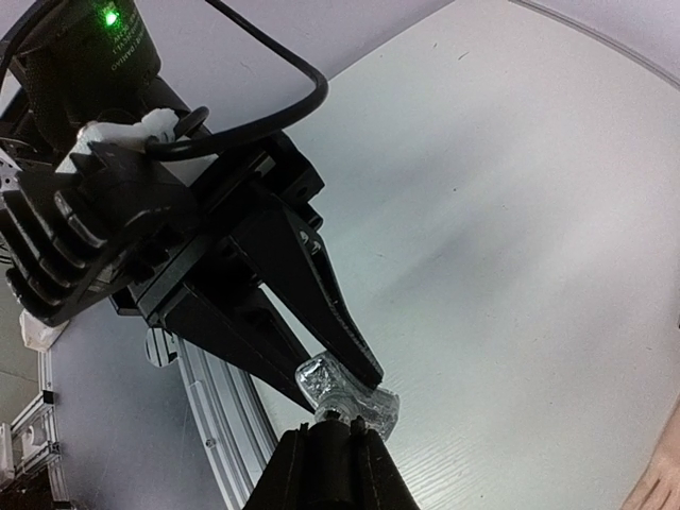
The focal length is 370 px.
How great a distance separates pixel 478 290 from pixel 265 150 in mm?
287

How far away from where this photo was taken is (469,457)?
11.29 inches

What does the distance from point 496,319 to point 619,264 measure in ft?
0.478

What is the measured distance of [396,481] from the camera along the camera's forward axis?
0.217ft

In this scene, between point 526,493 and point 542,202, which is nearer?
point 526,493

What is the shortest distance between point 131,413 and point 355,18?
0.758m

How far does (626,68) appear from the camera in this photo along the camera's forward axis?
0.362m

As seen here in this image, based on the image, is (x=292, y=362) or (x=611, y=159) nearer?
(x=292, y=362)

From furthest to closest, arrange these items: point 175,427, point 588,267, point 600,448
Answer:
point 175,427
point 588,267
point 600,448

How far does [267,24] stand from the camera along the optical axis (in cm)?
50.5

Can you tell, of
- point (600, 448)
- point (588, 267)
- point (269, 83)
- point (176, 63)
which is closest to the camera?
point (600, 448)

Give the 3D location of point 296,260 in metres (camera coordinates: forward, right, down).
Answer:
(0.126, -0.012, 0.002)

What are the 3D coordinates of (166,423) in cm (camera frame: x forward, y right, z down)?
(44.0, -23.2, 23.4)

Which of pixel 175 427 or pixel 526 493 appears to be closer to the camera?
pixel 526 493

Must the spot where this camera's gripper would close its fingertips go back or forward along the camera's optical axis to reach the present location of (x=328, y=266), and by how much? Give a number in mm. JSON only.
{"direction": "forward", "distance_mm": 73}

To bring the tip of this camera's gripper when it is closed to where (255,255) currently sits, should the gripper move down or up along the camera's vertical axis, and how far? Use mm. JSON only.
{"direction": "up", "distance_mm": 51}

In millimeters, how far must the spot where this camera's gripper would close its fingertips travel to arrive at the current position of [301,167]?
103

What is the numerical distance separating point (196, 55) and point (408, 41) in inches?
14.32

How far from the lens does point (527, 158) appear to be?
0.383 metres

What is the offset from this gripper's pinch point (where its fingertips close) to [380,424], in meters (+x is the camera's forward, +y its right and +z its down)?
(0.029, 0.015, 0.010)

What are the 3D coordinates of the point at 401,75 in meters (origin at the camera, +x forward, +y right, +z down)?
(0.532, 0.110, -0.289)

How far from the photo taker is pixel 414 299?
37.7 cm

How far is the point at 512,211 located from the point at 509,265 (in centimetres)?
6.4

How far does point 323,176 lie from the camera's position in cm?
50.6

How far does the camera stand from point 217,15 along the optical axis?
1.508 feet

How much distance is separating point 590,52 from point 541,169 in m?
0.255

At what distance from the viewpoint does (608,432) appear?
237 mm
